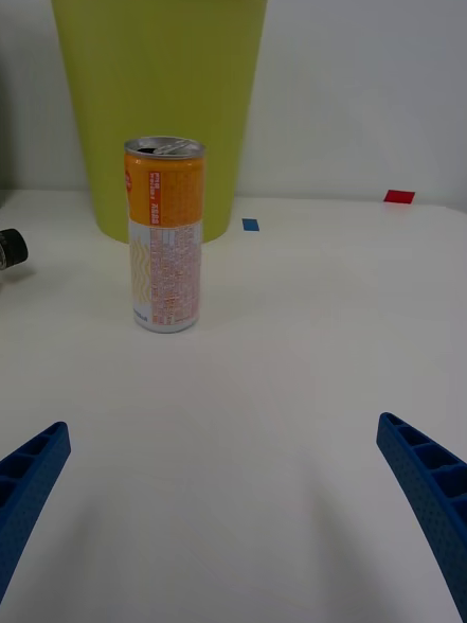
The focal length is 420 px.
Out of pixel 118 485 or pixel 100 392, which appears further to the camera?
pixel 100 392

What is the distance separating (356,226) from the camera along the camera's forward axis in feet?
1.757

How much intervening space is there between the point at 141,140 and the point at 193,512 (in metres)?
0.227

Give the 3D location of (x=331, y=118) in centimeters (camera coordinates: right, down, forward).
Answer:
(13.1, -25.8, 55.3)

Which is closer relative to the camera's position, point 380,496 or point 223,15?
point 380,496

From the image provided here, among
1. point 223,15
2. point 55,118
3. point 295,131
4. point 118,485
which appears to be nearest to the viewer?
point 118,485

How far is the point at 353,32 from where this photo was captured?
0.497 metres

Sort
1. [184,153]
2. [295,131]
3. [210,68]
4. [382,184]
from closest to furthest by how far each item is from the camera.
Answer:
[184,153]
[210,68]
[295,131]
[382,184]

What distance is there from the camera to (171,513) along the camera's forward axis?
202 millimetres

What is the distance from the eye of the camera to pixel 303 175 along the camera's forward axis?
1.949 ft

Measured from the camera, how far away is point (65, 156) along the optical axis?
0.541 meters

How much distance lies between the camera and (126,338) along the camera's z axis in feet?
1.019

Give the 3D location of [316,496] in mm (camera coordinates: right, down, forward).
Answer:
(43, 96, 216)

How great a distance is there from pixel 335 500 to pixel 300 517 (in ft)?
0.071

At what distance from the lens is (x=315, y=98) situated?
53.6 cm

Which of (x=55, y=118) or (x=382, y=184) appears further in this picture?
(x=382, y=184)

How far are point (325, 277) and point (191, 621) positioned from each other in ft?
1.037

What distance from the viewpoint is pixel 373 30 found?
19.62 inches

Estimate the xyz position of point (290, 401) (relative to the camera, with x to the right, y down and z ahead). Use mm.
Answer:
(37, 58, 271)

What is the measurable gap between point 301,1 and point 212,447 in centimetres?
50.4

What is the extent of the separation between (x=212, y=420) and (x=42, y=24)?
0.484 meters

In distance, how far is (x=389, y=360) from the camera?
31.3 cm

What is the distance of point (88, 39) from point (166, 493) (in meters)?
0.345
